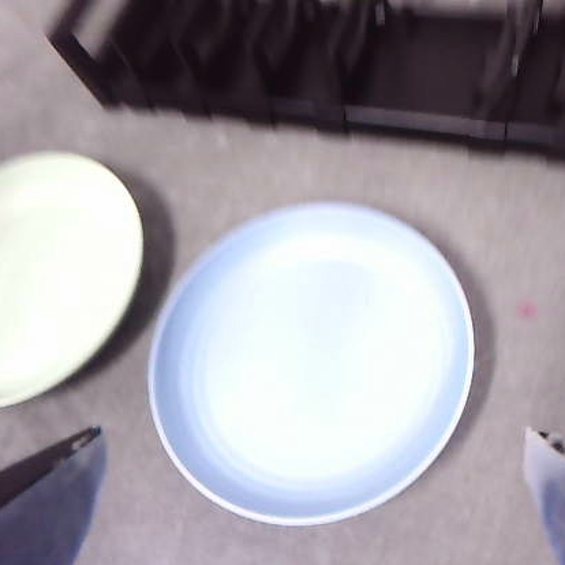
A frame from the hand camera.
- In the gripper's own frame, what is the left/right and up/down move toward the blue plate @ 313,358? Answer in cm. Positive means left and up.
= +1.0, -8.7
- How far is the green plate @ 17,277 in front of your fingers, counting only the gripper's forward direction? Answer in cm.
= 33.4
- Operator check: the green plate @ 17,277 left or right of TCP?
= left
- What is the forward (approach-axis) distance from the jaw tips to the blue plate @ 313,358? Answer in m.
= 0.238
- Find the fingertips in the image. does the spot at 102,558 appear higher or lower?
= lower
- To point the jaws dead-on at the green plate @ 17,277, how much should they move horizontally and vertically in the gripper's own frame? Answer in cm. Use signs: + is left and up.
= +23.6, -6.3
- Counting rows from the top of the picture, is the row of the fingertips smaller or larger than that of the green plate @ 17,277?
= larger
